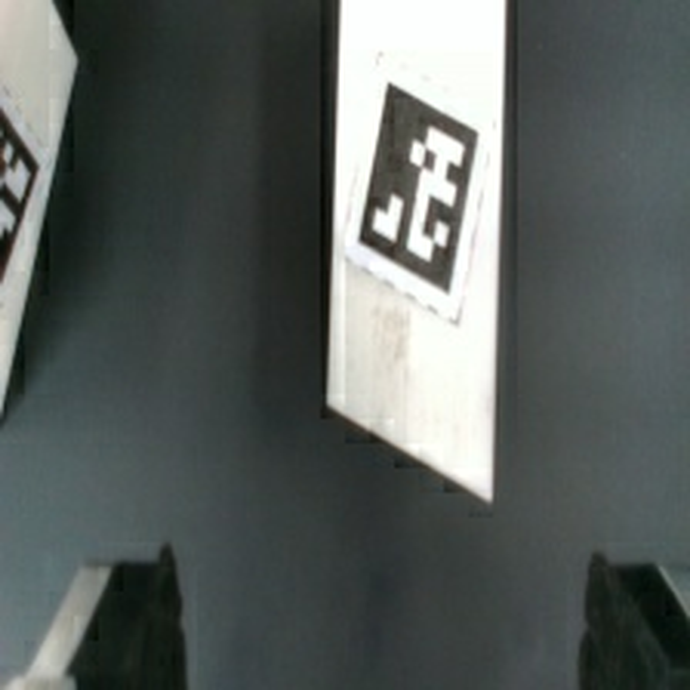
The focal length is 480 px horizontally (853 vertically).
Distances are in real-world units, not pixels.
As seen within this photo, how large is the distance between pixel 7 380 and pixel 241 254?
0.067 meters

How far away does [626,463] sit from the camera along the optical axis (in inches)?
5.22

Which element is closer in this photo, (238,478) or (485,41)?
(485,41)

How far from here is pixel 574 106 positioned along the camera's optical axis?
13.5cm

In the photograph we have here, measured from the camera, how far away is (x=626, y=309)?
13.4 cm

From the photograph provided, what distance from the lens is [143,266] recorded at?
134 mm

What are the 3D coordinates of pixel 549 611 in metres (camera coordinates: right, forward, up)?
(0.054, 0.132, -0.041)

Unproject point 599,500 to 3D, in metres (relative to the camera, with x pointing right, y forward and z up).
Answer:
(0.068, 0.132, -0.025)

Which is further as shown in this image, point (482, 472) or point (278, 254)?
point (278, 254)

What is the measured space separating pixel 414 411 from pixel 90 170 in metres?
0.098

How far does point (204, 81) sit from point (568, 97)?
10.1 centimetres

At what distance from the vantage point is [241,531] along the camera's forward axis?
0.133 metres

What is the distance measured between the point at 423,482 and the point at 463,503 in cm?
1.1

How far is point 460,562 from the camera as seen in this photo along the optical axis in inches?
5.20

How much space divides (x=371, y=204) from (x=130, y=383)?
0.249 ft

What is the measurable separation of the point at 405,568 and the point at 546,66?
0.087m

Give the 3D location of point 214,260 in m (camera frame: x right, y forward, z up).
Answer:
(-0.038, 0.135, 0.012)

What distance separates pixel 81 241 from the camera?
0.442ft

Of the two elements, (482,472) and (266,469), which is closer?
(482,472)

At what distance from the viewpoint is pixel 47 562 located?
0.132m

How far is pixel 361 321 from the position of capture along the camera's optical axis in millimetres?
99
